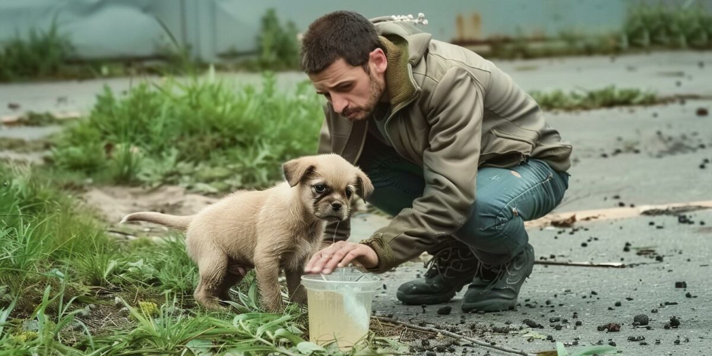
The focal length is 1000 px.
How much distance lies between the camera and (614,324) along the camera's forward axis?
4.34 m

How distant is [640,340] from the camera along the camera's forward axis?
4.11 metres

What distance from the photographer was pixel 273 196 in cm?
447

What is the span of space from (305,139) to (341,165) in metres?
3.89

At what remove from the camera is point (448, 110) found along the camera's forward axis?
170 inches

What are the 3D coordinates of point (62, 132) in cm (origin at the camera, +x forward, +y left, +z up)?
(884, 259, 40)

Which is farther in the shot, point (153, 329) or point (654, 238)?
point (654, 238)

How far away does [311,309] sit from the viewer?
12.8ft

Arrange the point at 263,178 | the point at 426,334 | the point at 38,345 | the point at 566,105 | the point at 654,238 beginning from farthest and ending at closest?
the point at 566,105 → the point at 263,178 → the point at 654,238 → the point at 426,334 → the point at 38,345

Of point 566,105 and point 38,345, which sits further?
point 566,105

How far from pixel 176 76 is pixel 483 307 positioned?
328 inches

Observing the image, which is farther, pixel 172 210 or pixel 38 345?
pixel 172 210

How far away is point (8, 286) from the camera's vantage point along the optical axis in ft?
13.9

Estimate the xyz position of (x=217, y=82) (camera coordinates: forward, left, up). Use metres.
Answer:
(9.01, 1.25, 0.86)

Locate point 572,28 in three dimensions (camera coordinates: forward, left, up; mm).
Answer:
(15773, -3403, 2348)

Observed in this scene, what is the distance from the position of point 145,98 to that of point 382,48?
14.2 ft

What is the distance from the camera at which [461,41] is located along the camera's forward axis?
49.3ft

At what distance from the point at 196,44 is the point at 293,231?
9.86 metres

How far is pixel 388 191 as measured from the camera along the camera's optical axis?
503 centimetres

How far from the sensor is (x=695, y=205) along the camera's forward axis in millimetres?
6969

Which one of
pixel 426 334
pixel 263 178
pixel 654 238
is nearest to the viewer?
pixel 426 334

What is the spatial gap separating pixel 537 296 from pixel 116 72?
30.9 feet

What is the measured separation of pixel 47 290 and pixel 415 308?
1.87 metres
